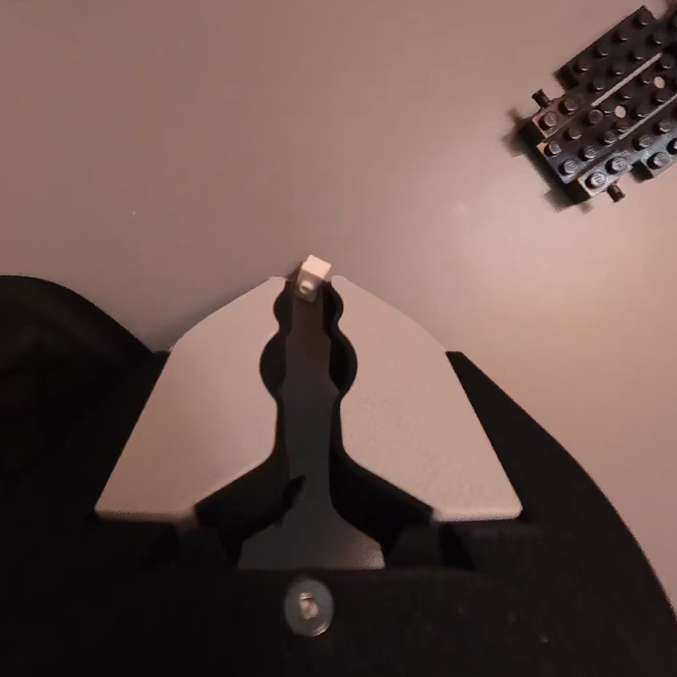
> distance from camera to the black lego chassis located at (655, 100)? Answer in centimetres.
14.6 cm.
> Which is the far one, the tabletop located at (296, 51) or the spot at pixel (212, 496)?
The tabletop located at (296, 51).
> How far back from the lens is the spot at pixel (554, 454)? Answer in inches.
3.0 in.
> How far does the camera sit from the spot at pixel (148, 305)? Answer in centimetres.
15.0 cm.
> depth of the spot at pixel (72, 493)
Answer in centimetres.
6.5 cm.
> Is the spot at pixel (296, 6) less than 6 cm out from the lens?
No.
